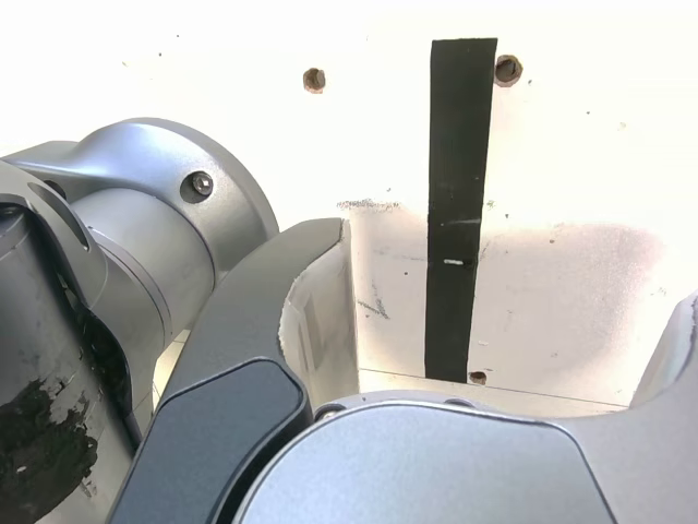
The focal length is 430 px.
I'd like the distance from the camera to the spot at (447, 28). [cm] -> 13.3 cm
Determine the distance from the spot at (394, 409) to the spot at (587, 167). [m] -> 0.125 m
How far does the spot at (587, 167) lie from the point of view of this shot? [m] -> 0.144 m
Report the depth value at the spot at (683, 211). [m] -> 0.144 m
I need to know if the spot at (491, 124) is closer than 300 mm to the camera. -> yes
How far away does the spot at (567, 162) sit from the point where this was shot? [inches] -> 5.7 in
